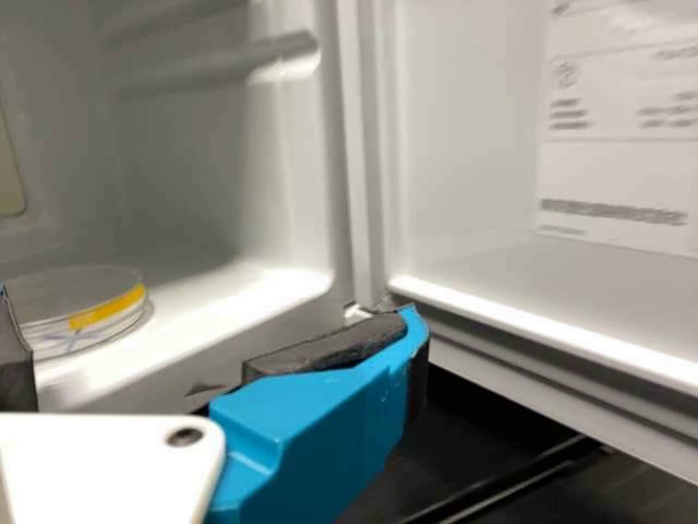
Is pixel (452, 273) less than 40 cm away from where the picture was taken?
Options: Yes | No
Yes
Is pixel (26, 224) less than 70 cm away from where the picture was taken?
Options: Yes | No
Yes
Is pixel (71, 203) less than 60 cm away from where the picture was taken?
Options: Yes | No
Yes
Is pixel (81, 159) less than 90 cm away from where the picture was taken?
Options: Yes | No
Yes
